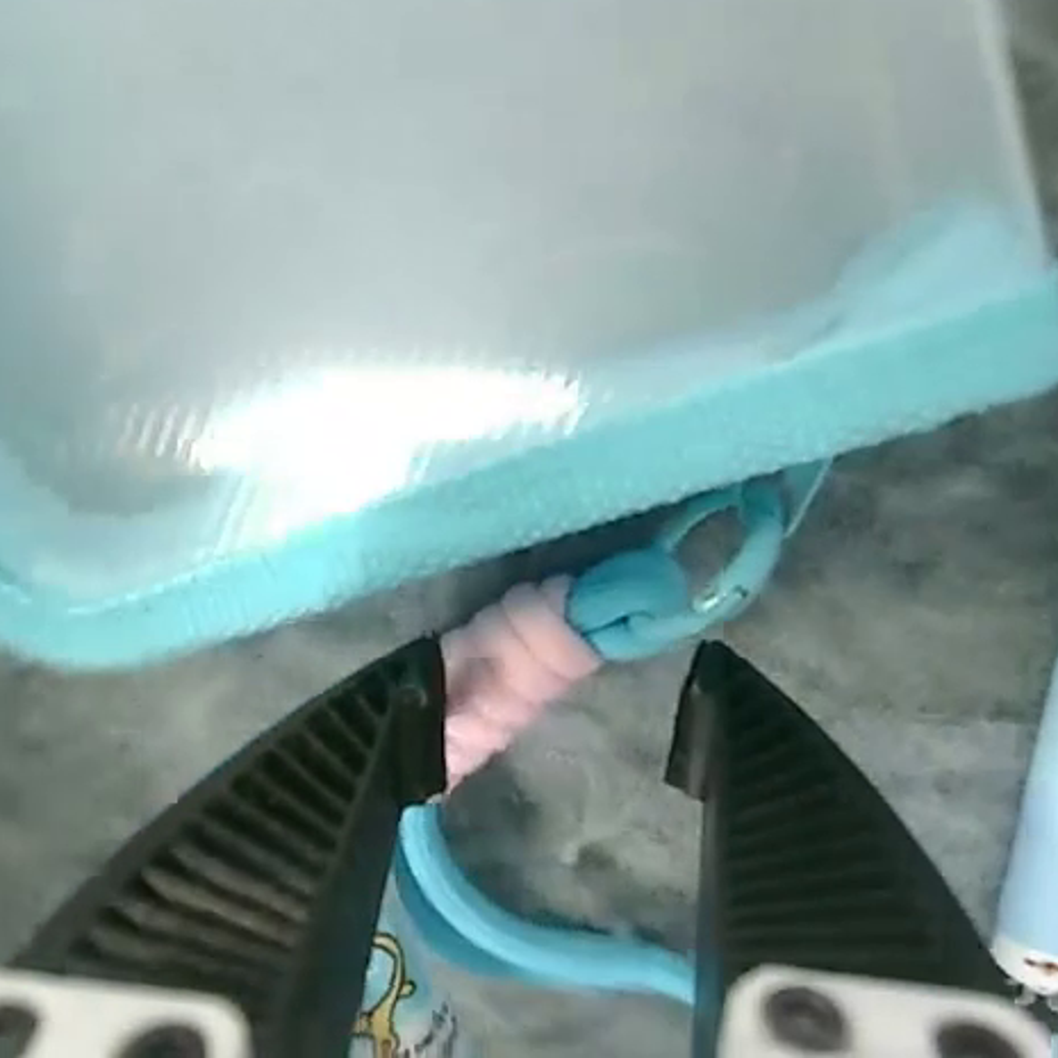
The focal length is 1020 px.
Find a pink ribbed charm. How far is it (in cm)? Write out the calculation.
Position in the image: (517, 654)
Edge pixels: (466, 627), (535, 717)
Span in pixels = sqrt((535 - 466)^2 + (717 - 627)^2) = 113 px
True span ≈ 1.5 cm
Depth = focal length * true span / span in pixels = 1020 * 1.5 / 113 = 13.5 cm
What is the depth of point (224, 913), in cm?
8.6
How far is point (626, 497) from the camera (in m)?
0.113
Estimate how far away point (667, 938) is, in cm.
15.1
